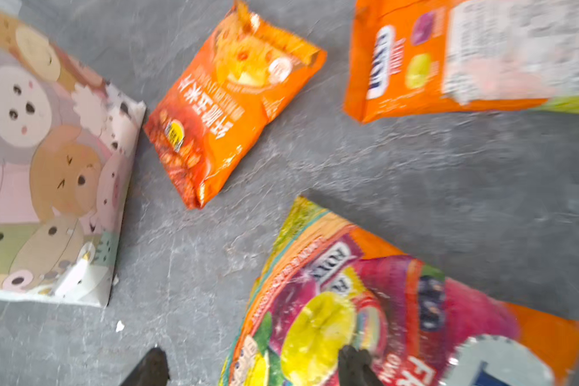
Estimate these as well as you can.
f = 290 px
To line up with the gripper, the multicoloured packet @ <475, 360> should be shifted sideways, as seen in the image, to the left.
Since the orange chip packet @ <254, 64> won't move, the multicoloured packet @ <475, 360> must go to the left in the image to meet it.
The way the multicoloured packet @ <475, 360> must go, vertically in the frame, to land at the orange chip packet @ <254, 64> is up.
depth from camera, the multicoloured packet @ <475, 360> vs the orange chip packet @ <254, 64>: closer
